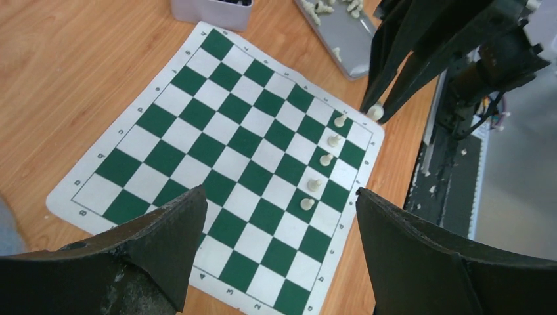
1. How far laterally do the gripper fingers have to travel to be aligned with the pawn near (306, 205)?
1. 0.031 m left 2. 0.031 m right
2
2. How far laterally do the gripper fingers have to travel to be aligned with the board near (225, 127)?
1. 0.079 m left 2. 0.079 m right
1
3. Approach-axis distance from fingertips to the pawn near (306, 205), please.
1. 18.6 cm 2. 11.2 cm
2
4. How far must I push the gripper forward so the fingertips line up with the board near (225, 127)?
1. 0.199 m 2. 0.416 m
1
